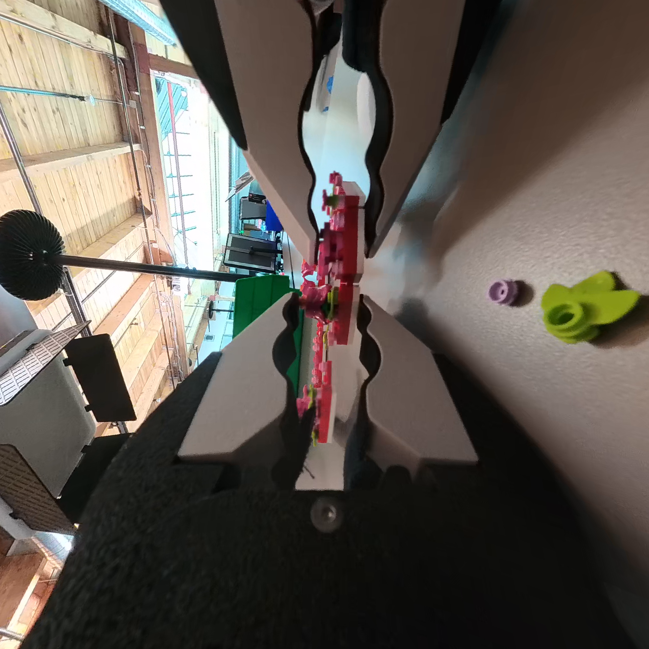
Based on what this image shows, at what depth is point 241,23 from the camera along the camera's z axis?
0.238ft

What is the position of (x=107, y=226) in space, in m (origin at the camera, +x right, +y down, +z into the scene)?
(-3.692, -1.663, 4.644)

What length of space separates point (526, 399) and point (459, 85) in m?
0.101

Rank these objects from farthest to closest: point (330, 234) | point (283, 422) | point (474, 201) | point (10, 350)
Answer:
point (10, 350), point (330, 234), point (474, 201), point (283, 422)

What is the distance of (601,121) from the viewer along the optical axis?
0.058 meters

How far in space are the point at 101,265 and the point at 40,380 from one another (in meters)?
1.146

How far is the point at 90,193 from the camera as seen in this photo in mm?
4116

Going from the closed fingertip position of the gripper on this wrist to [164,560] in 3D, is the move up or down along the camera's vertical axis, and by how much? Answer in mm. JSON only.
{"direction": "down", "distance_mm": 53}

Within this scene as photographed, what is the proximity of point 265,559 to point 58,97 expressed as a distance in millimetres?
5470

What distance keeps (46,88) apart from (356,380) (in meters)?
5.246

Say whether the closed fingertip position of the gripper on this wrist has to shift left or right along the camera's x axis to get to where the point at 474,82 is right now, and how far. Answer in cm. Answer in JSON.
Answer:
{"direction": "right", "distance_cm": 5.3}

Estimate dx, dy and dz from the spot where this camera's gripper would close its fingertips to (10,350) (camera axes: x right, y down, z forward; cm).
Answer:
(-45.6, 5.2, 24.4)

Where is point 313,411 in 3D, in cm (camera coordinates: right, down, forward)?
(-0.7, 5.6, 17.5)

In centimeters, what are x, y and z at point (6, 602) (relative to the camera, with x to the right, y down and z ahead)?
(-330.2, 288.8, 282.5)

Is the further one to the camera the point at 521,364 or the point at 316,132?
the point at 316,132

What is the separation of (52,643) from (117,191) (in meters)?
6.491

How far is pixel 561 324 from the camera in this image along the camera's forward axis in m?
0.058

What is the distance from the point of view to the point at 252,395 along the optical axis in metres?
0.078

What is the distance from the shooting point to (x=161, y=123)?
4.924m

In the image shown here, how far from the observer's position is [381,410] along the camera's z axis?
0.074 m

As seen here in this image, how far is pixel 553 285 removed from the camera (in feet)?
0.201

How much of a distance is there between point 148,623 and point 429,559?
0.042 meters

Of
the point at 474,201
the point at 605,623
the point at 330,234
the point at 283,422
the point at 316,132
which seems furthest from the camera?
the point at 316,132

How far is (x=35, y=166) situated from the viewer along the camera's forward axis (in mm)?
2770

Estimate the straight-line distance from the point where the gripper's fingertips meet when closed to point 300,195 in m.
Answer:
0.058

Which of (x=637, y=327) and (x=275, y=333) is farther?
(x=275, y=333)

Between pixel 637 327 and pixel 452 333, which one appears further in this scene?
pixel 452 333
